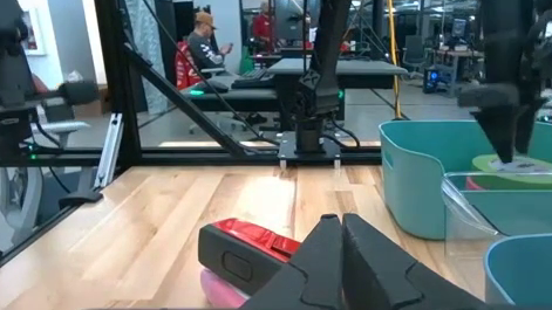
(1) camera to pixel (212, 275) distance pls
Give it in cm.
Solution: Looking through the camera, pixel (212, 275) is about 36.8 cm away.
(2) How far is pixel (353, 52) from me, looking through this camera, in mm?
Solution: The camera is separated from pixel (353, 52) by 1695 mm.
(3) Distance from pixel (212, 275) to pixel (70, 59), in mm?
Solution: The 3D distance between pixel (70, 59) and pixel (212, 275) comes to 5496 mm.
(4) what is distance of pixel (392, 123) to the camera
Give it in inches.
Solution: Along the camera's viewing axis, pixel (392, 123) is 22.8 in out.
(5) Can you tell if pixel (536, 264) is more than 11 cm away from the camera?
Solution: Yes.
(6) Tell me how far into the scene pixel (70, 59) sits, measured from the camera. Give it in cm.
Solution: From the lens, pixel (70, 59) is about 506.4 cm away.
